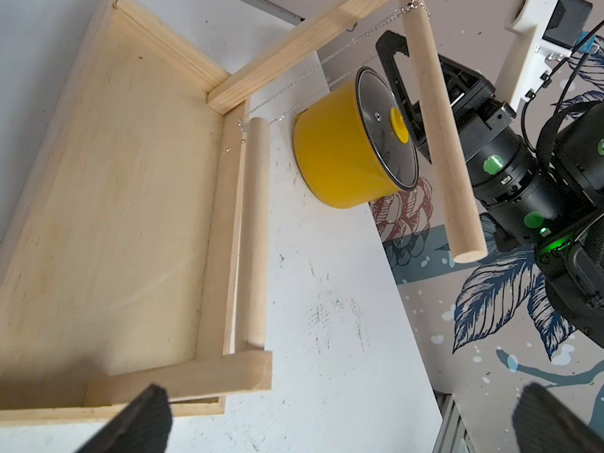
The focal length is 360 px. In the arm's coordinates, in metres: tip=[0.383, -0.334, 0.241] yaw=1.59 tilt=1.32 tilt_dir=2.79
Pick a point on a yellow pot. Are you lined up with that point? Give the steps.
Yellow pot: at (353, 141)
Spot straight below the gripper: (9, 448)
Gap right in the image ≈ 0.179 m
Gap up in the image ≈ 0.305 m
Image right, in the arm's axes = (cos(yaw), sin(yaw)) = (cos(1.59), sin(1.59)) = (-0.019, 1.000)
Image up, in the arm's axes = (-sin(yaw), cos(yaw)) = (-1.000, -0.019)
Move = gap right · image right + gap up · image up = 0.179 · (-0.019, 1.000) + 0.305 · (-1.000, -0.019) = (-0.308, 0.173) m
Target = tip + move = (0.383, -0.334) + (-0.308, 0.173) = (0.075, -0.161) m
Length of the move = √((-0.308)² + 0.173²) = 0.353 m
Lined up (within 0.02 m)? 0.353 ≥ 0.02, so no
